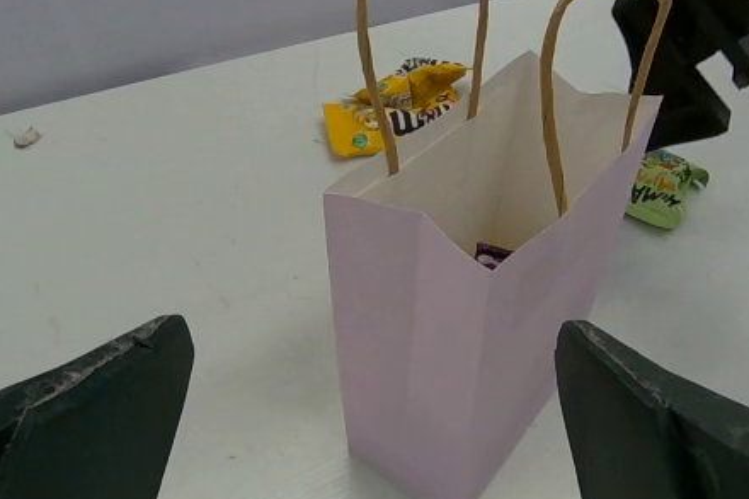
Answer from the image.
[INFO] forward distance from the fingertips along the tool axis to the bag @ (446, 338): 7 cm
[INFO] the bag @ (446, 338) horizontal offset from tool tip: Right 3 cm
